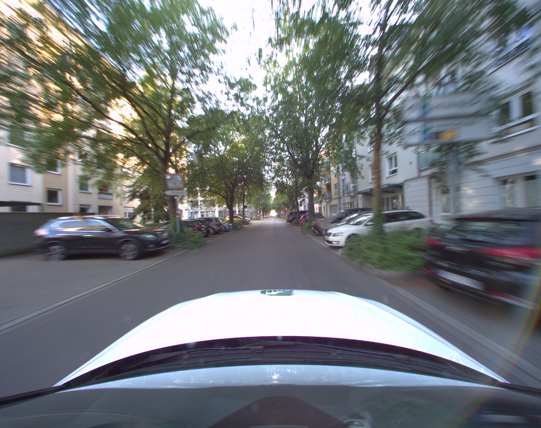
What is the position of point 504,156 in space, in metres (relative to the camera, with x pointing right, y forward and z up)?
(8.95, 7.88, 2.17)

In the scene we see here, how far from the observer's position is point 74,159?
9463 mm

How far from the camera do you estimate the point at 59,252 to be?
7683 millimetres

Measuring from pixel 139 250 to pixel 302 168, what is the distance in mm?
12307

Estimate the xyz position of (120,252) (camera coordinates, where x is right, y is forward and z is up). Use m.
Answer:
(-5.92, 7.77, -1.52)

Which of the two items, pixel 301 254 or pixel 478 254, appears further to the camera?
pixel 301 254

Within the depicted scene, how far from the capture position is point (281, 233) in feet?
55.3

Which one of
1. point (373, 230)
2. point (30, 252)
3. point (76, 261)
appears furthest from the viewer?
point (30, 252)

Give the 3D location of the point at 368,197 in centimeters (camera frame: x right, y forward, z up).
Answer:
(942, 2037, 151)

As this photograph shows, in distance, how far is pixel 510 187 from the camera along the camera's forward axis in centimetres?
794

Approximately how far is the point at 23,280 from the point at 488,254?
9.79m

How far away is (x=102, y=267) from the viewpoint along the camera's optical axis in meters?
6.58

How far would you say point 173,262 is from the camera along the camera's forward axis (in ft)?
24.0

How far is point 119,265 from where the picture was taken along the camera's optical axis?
702 cm

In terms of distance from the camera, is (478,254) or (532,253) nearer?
(532,253)

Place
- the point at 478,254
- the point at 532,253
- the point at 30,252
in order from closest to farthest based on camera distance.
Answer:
the point at 532,253 → the point at 478,254 → the point at 30,252

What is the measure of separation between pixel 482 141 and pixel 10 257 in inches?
632

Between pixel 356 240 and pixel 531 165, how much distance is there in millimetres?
6755

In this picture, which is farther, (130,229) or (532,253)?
(130,229)

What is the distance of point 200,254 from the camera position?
28.2 ft

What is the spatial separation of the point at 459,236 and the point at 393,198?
63.8 feet

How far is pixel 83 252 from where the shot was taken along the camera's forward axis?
7713 mm

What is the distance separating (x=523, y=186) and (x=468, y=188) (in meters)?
1.92
